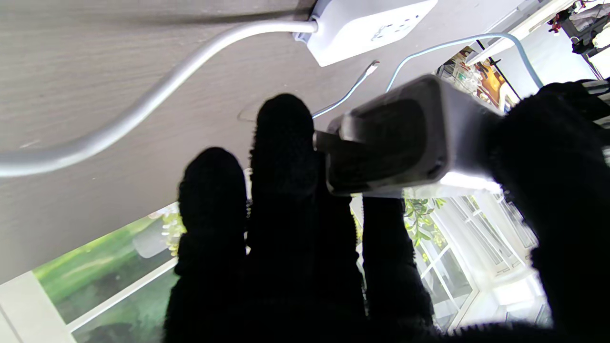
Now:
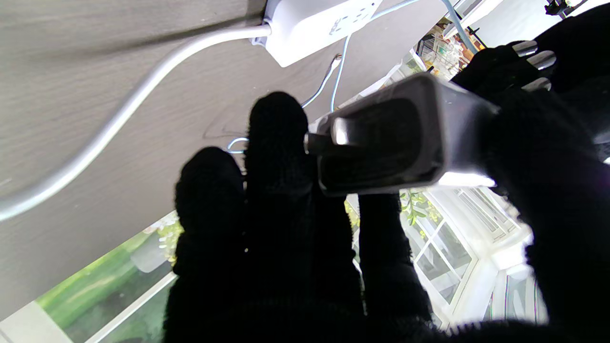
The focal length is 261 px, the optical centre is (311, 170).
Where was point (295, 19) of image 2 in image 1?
[343, 19]
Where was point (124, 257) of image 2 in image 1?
[126, 239]
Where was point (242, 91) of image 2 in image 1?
[273, 87]
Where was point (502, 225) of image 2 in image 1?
[507, 259]
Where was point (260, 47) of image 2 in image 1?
[301, 44]
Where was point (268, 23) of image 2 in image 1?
[315, 20]
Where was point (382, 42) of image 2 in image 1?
[411, 59]
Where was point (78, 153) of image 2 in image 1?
[122, 118]
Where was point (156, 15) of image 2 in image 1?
out of view
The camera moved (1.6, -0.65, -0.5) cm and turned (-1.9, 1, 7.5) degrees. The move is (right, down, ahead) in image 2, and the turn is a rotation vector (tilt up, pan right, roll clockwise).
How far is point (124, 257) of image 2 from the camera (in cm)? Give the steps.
Match in image 1: (126, 239)
Lens distortion: small
With the camera's turn undone = (126, 239) rotated by (1.9, -1, -7.5) degrees = (131, 254)
Parallax in x = 131 - 124 = 7 px, too small to triangulate
Depth ≈ 42.9 cm
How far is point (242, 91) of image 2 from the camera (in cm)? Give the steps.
Match in image 1: (273, 87)
Lens distortion: small
With the camera's turn undone = (273, 87) rotated by (1.9, -1, -7.5) degrees = (257, 83)
Parallax in x = 257 - 242 = 15 px
Pixels from centre = 257 - 311 = -54 px
Depth = (focal length × move right - pixels from centre × move ahead) / parallax = (261 × 1.6 - (-54) × (-0.5)) / 15 = (417.6 - 27) / 15 = 390.6 / 15 = 26.0 cm
